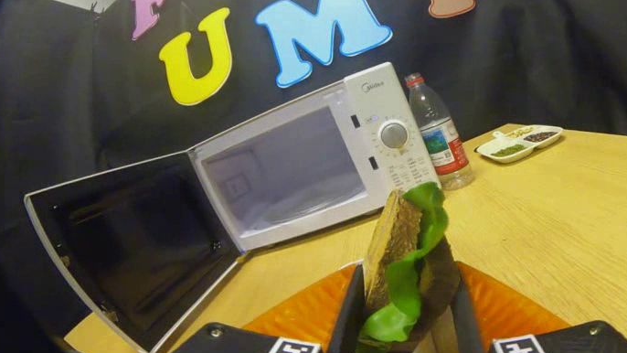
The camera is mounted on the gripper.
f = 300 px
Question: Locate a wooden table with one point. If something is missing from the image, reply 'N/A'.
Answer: [591, 229]

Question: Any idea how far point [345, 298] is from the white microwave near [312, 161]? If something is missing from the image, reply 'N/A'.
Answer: ~16.0 inches

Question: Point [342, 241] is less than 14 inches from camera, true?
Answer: Nope

